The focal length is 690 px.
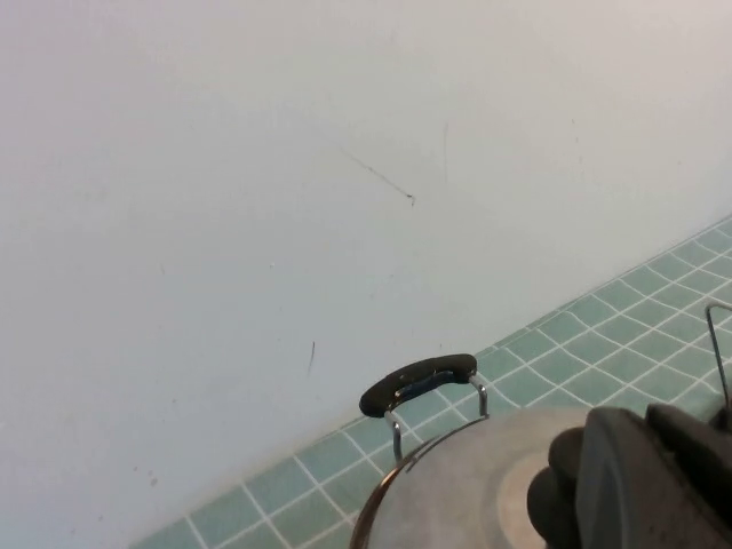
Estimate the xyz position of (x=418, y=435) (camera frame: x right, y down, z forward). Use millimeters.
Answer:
(52, 140, 639)

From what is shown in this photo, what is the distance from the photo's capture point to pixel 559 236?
0.665 metres

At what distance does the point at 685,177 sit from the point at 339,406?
450 mm

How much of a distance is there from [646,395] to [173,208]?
0.476 meters

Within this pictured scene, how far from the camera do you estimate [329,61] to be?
44.7cm

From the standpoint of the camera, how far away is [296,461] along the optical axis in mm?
614

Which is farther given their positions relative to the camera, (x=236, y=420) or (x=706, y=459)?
(x=236, y=420)

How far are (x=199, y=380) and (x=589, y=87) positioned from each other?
0.404 meters

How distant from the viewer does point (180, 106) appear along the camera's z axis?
408 millimetres

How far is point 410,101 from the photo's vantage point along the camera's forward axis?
0.496 meters

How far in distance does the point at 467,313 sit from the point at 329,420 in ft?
0.523

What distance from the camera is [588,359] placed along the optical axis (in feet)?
2.356

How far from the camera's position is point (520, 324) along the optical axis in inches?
27.17

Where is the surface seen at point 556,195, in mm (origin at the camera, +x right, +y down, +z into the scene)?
(179, -82, 636)

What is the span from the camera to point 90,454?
476mm

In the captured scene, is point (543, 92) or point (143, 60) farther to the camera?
point (543, 92)

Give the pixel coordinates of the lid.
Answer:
(458, 503)

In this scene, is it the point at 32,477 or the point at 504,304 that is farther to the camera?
the point at 504,304
